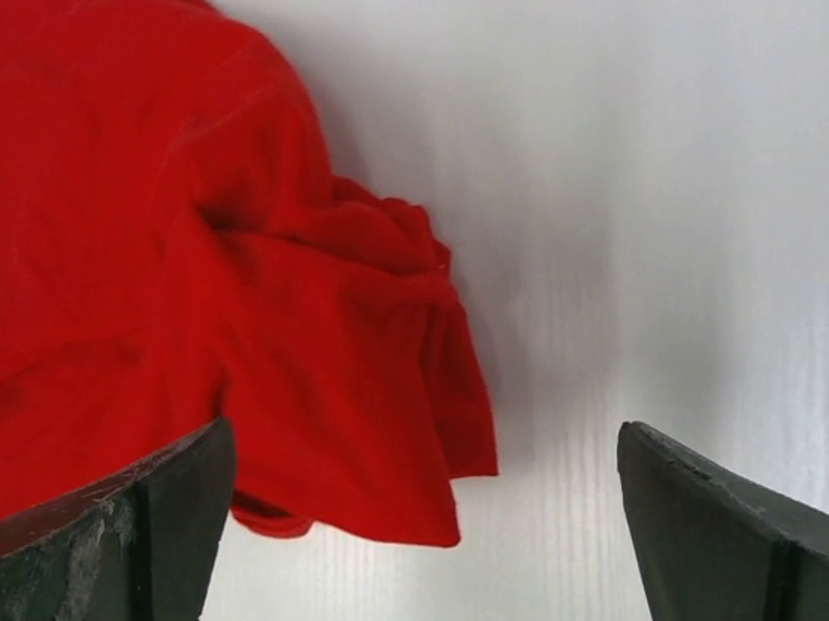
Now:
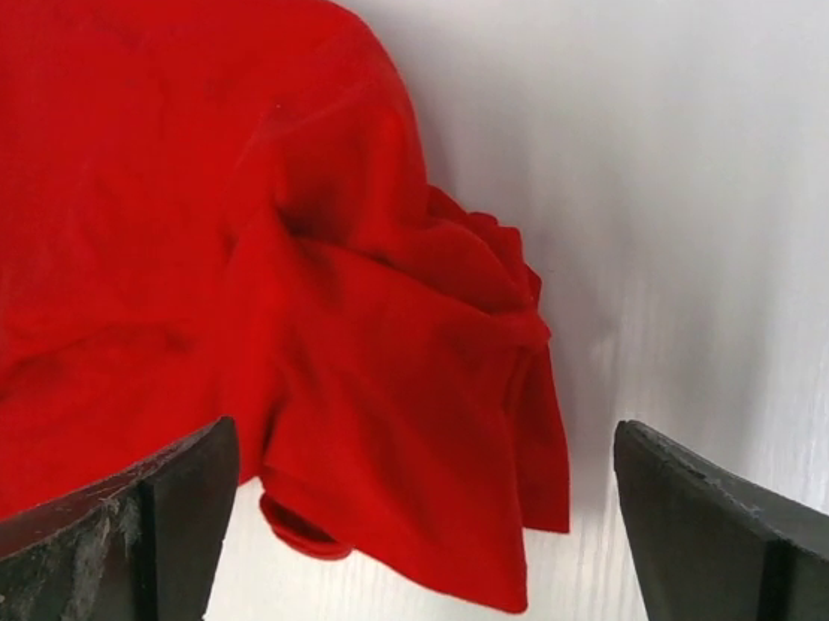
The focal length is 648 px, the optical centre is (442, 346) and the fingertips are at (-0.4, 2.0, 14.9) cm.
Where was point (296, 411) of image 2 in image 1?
[238, 396]
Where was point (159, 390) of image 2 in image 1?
[116, 402]
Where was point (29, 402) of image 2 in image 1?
out of view
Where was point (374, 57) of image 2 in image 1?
[274, 64]
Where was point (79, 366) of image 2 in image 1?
[36, 389]
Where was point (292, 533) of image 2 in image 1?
[250, 515]
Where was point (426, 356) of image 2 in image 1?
[346, 325]
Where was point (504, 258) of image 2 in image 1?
[408, 230]
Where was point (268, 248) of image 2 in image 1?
[192, 243]
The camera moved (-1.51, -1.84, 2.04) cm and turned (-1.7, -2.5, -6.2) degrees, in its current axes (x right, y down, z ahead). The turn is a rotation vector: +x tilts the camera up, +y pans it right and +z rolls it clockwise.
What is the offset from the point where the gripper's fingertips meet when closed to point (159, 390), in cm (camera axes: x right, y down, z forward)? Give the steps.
Match in image 1: (116, 402)
Lens distortion: small
Without the rotation = (116, 402) rotated by (1.7, 2.5, 6.2) degrees = (148, 349)
Disparity in y = 349 − 390 = -41 px
Pixels from centre = 349 − 346 = 3 px
Depth = (focal length × move down − pixels from centre × move ahead) / disparity = (648 × (-1.84) − 3 × 2.04) / (-41) = (-1192.32 − 6.12) / (-41) = -1198.44 / (-41) = 29.2 cm
Right of the camera = (x − centre x) × depth / focal length = (159 − 442) × 29.2 / 648 = -12.8 cm
Down from the camera = (y − centre y) × depth / focal length = (390 − 346) × 29.2 / 648 = 2.0 cm
From the fingertips = (right, down, depth) − fingertips = (-12.8, 2.0, 29.2) − (-0.4, 2.0, 14.9) = (-12.4, 0.0, 14.3) cm
Between the fingers? no
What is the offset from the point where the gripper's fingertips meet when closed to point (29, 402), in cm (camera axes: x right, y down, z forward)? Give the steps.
Match in image 1: out of view, so can't triangulate
Depth ≈ 31.6 cm
Right of the camera ≈ -20.4 cm
Down from the camera ≈ 2.8 cm
From the fingertips = (right, down, depth) − fingertips = (-20.4, 2.8, 31.6) − (-0.4, 2.0, 14.9) = (-20.0, 0.8, 16.7) cm
Between the fingers? no
